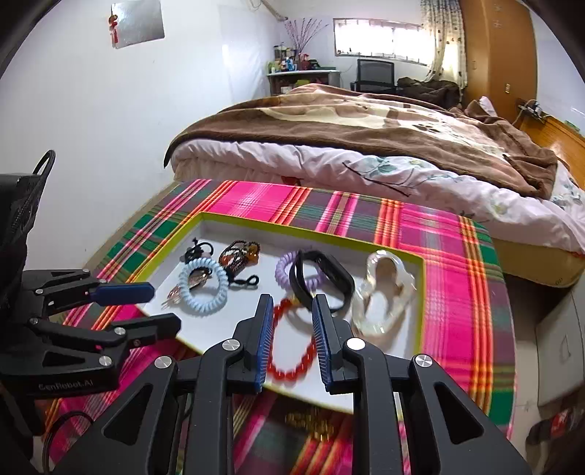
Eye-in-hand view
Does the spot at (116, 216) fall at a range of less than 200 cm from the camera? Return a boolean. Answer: true
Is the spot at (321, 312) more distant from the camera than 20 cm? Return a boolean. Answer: false
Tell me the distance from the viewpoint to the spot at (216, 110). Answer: 159.0 cm from the camera.
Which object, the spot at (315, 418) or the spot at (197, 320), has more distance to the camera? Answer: The spot at (197, 320), I'd say.
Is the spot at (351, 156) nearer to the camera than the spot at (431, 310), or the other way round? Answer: Closer: the spot at (431, 310)
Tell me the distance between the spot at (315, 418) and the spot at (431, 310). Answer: Around 14.9 cm.
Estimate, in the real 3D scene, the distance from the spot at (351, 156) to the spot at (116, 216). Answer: Just about 135.0 cm.
